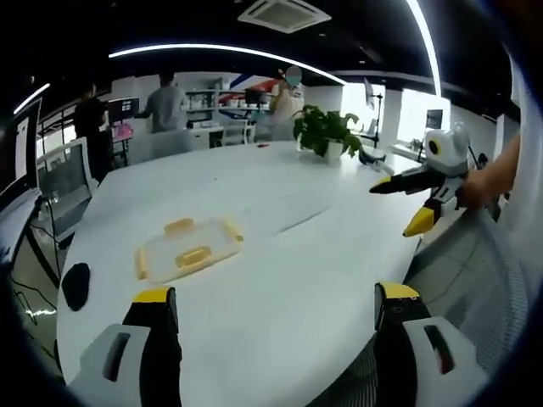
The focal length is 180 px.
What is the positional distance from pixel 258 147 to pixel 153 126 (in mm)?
1623

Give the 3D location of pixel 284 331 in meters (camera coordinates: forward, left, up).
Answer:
(0.176, -0.010, -0.153)

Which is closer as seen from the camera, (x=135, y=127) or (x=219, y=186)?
(x=219, y=186)

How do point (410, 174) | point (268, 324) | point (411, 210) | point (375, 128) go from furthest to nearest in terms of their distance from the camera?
point (375, 128) > point (411, 210) > point (410, 174) > point (268, 324)

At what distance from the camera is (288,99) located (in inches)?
56.99

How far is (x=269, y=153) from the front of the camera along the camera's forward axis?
3.318 feet

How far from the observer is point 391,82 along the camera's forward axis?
3.700 metres

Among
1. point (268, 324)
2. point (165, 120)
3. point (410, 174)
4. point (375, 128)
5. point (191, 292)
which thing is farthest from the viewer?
point (375, 128)

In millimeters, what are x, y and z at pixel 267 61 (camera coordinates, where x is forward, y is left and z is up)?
(3926, 234, 4059)

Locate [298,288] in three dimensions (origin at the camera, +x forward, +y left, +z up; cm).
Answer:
(23.8, -3.2, -12.2)

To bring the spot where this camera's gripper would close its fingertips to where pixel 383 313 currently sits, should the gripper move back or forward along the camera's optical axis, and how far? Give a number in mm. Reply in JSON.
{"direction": "back", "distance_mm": 62}

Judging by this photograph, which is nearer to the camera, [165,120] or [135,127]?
[165,120]

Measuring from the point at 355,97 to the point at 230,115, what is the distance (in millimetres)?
3977

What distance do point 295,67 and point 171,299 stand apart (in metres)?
1.867

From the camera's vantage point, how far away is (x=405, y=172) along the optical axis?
261mm

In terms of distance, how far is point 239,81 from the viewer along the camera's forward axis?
14.777 ft

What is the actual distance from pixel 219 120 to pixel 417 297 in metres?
5.442

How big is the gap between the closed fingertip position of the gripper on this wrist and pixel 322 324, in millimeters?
132

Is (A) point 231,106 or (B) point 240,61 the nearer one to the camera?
(B) point 240,61

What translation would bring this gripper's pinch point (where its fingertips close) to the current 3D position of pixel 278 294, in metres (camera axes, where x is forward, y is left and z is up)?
(0.103, -0.006, -0.075)

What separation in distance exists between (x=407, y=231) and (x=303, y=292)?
16.3cm

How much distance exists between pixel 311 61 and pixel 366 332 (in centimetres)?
604.5

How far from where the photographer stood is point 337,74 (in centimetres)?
457.5

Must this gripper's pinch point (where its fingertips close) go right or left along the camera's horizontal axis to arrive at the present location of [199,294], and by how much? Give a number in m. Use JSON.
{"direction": "left", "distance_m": 0.104}

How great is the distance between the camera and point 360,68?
3944mm

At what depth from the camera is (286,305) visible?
0.211m

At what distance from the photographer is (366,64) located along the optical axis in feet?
11.901
